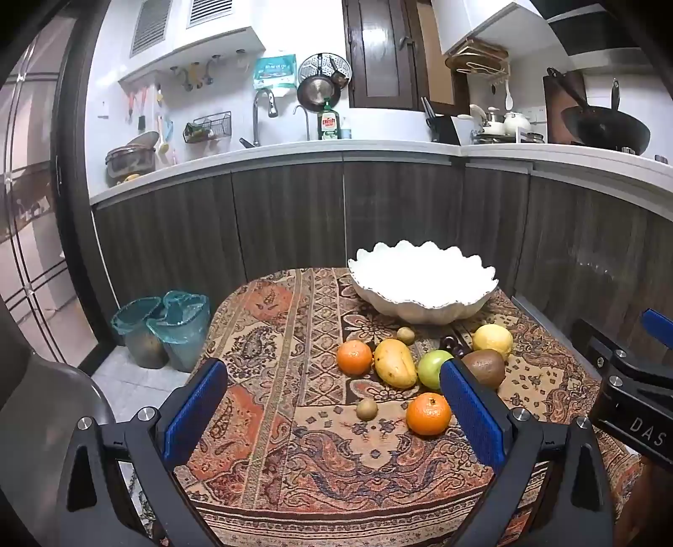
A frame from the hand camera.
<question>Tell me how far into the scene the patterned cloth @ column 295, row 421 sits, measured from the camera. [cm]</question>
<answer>25.3 cm</answer>
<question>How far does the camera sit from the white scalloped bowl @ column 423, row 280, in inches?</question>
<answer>21.2 in</answer>
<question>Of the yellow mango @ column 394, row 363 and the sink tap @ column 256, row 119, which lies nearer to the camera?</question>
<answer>The yellow mango</answer>
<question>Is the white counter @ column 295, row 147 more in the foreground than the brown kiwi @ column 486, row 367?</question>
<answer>No</answer>
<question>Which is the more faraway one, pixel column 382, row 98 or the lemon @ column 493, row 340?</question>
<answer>Pixel column 382, row 98</answer>
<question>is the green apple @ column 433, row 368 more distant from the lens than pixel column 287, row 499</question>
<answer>Yes</answer>
